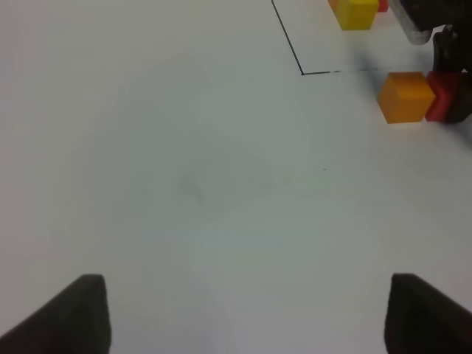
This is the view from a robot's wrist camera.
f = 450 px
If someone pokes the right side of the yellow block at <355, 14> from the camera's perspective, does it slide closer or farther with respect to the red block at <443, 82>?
farther
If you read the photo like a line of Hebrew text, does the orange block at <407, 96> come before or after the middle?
before
